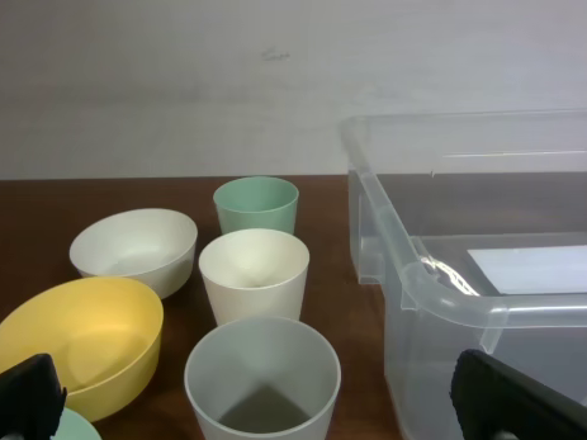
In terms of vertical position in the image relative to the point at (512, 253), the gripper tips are further down.
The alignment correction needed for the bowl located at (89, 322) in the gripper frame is 144 mm left and 148 mm down.
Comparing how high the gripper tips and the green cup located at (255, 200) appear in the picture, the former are lower.
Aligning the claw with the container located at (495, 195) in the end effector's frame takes 239 mm right and 82 mm down.
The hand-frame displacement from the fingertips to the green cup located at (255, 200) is 7 mm left, 83 mm down and 310 mm forward.
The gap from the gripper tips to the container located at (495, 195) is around 410 mm.
